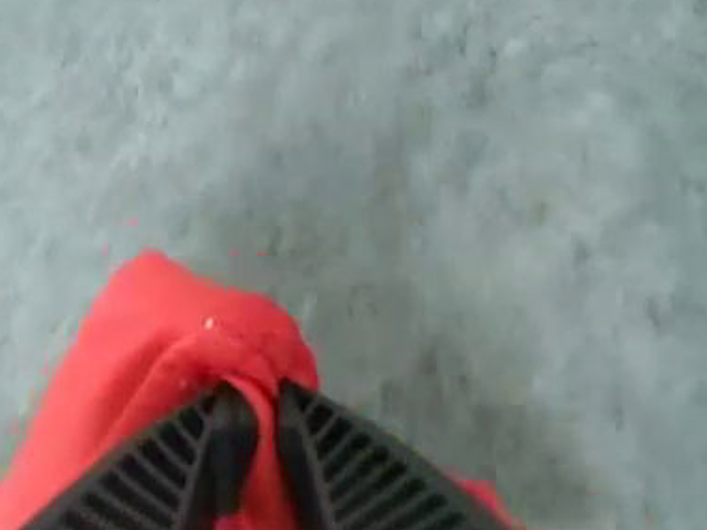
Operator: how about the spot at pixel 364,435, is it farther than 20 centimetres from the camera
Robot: no
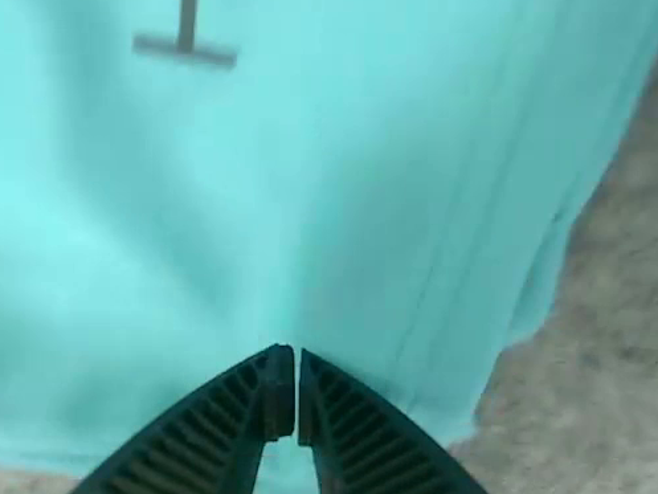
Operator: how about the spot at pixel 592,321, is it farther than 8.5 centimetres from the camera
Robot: yes
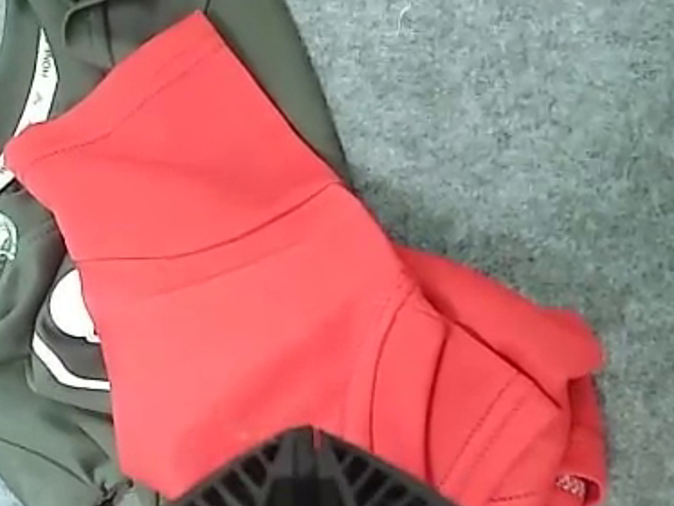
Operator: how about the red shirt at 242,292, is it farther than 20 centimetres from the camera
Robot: yes
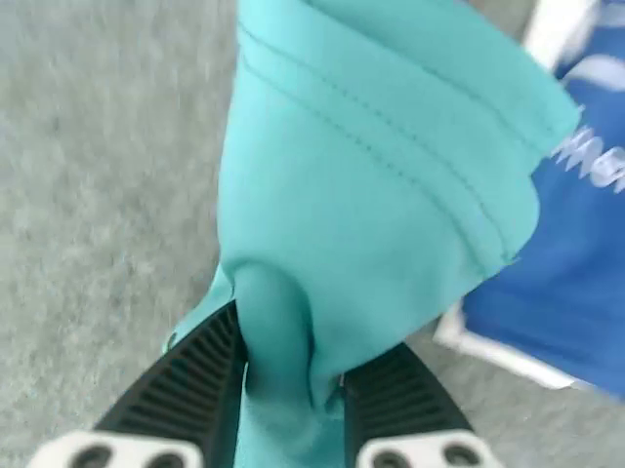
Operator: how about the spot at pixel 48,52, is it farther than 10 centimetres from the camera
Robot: yes
